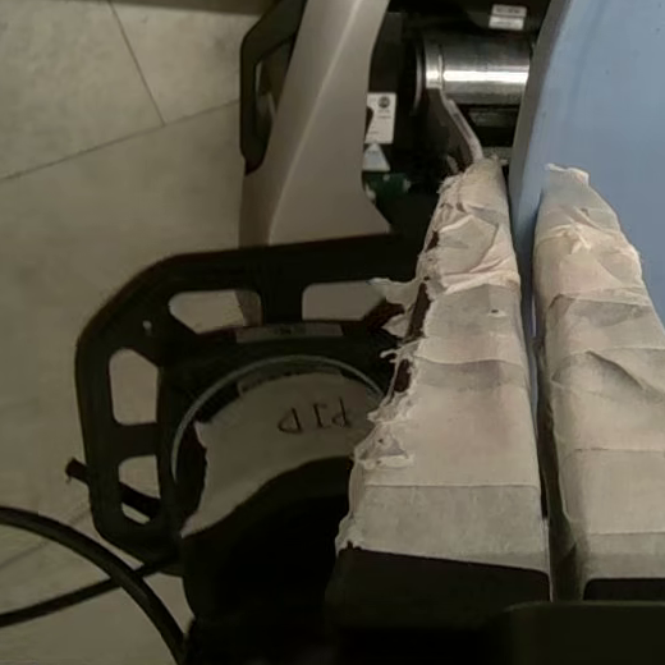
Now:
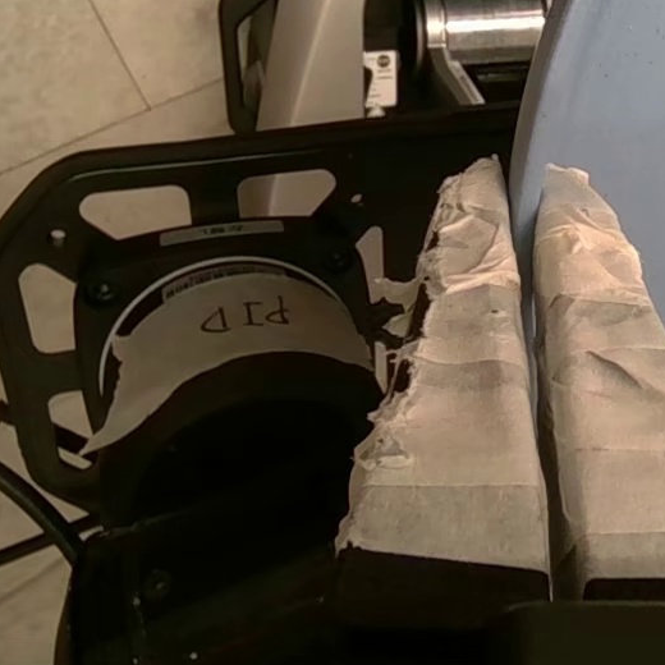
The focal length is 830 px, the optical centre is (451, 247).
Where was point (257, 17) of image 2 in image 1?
[274, 57]
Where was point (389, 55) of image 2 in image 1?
[390, 97]
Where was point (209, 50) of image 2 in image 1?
[224, 77]
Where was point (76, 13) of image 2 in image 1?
[105, 34]
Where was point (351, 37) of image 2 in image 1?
[357, 81]
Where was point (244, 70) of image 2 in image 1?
[258, 104]
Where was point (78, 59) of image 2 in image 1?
[103, 75]
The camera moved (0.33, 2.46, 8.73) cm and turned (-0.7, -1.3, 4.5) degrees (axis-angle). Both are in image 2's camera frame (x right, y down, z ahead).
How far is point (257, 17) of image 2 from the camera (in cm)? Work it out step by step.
Same point in image 1: (274, 57)
Lens distortion: small
Without the rotation = (274, 57) rotated by (0.7, 1.3, -4.5) degrees = (278, 61)
Disparity in y = 61 - 17 = 44 px
Pixels from centre = 61 - 247 = -186 px
Depth = (focal length × move down - pixels from centre × move ahead) / disparity = (830 × 2.46 - (-186) × 8.73) / 44 = (2041.8 - (-1623.78)) / 44 = 3665.58 / 44 = 83.3 cm
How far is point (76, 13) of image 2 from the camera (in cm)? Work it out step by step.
Same point in image 1: (105, 34)
Lens distortion: small
Without the rotation = (105, 34) rotated by (0.7, 1.3, -4.5) degrees = (110, 52)
Disparity in y = 52 - 13 = 39 px
Pixels from centre = 52 - 247 = -195 px
Depth = (focal length × move down - pixels from centre × move ahead) / disparity = (830 × 2.46 - (-195) × 8.73) / 39 = (2041.8 - (-1702.35)) / 39 = 3744.15 / 39 = 96.0 cm
